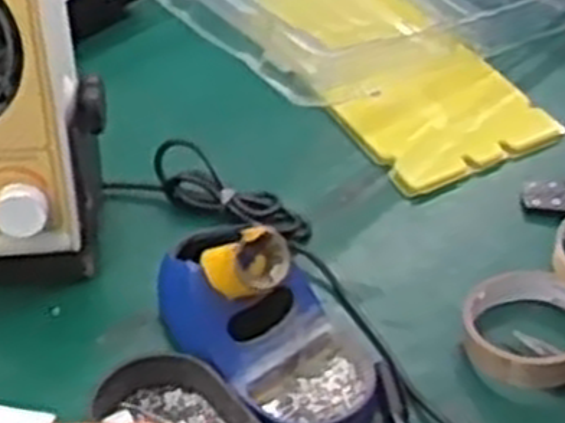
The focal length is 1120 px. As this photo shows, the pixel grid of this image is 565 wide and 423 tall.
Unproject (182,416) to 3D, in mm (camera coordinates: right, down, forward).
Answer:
(-55, 115, 634)

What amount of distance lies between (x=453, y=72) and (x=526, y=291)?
0.227 m

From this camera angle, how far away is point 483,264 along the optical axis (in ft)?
2.361

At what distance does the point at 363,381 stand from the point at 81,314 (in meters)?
0.182

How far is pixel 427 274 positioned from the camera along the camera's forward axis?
0.713m

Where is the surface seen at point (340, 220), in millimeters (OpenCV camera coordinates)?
(39, 6, 746)

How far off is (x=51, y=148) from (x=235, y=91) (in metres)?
0.186

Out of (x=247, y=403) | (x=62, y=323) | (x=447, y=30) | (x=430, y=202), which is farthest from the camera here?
(x=447, y=30)

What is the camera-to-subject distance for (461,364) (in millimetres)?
656

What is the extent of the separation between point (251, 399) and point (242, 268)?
0.241 ft

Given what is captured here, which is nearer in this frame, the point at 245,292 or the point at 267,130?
the point at 245,292

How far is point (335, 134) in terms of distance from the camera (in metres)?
0.805

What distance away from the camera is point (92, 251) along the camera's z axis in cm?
71.7

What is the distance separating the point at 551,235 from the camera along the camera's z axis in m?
0.726

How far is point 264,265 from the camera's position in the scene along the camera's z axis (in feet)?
2.063

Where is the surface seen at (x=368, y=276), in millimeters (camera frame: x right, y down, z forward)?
(55, 42, 715)

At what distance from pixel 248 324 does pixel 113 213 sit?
0.565 ft

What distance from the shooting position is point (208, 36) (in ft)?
2.562

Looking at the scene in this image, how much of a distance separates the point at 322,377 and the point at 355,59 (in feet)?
0.779

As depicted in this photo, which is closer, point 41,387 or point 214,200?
point 41,387

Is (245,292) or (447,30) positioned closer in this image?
(245,292)

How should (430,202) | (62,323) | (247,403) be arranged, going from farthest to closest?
1. (430,202)
2. (62,323)
3. (247,403)

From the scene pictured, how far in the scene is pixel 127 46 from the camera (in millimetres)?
820
